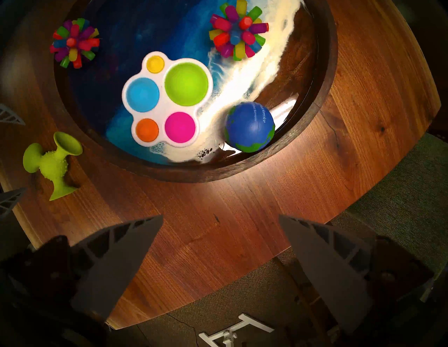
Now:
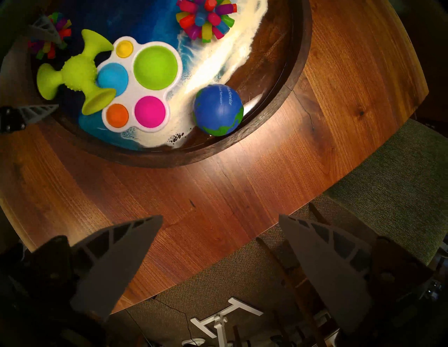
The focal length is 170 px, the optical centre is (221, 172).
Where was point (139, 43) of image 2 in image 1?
[170, 59]
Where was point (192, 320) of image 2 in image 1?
[200, 335]
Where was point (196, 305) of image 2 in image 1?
[205, 320]
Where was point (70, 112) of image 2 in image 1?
[98, 124]
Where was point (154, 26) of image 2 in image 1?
[185, 43]
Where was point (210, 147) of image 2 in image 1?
[240, 163]
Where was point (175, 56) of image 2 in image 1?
[206, 73]
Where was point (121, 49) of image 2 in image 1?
[152, 65]
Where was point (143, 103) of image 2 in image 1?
[173, 118]
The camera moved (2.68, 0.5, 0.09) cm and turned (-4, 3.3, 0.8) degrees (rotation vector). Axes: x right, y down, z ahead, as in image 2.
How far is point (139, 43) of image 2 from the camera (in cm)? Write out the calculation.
In image 1: (170, 59)
Lens distortion: too large to triangulate
Depth by eye ≈ 20.9 cm
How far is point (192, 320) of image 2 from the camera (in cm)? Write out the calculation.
In image 1: (200, 335)
Lens distortion: too large to triangulate
Depth by eye ≈ 137.6 cm
